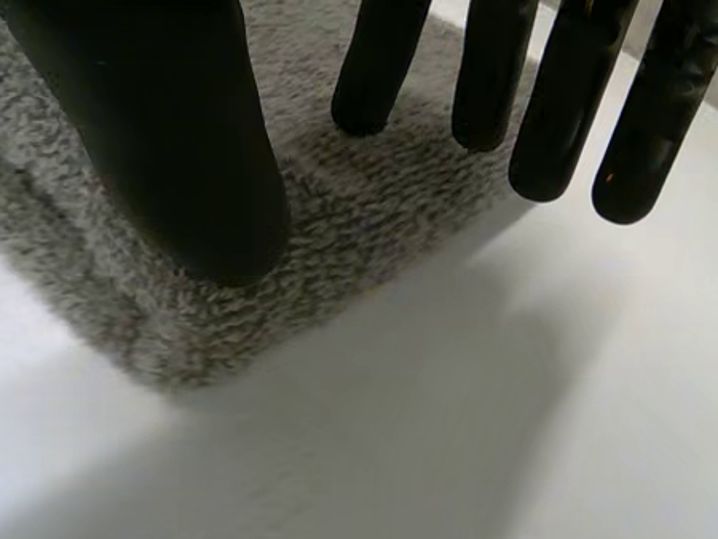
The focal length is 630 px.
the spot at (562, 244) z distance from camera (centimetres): 22
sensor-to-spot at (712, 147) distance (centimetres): 42
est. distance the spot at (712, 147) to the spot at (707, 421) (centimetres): 31
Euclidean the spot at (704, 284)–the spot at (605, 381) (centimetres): 8
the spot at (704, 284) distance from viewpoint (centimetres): 23
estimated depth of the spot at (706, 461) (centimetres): 17
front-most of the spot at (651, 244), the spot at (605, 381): spot at (605, 381)
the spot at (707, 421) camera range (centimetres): 18
